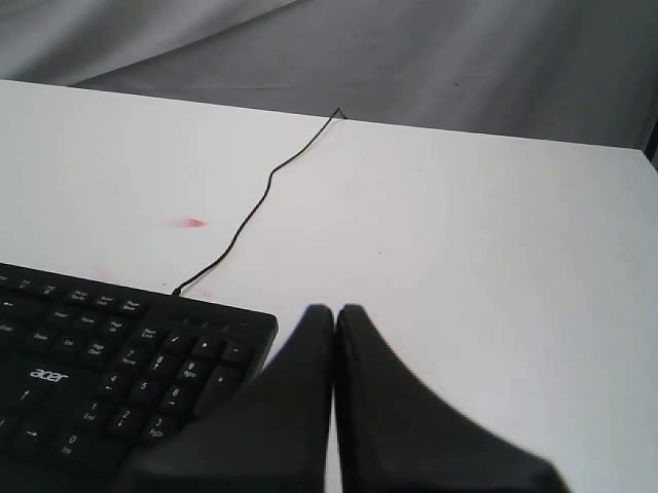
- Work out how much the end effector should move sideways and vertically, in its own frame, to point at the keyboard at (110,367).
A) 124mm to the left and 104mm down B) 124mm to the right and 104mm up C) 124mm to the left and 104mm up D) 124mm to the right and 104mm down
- A)
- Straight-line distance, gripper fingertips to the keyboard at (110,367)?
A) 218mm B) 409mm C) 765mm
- A)
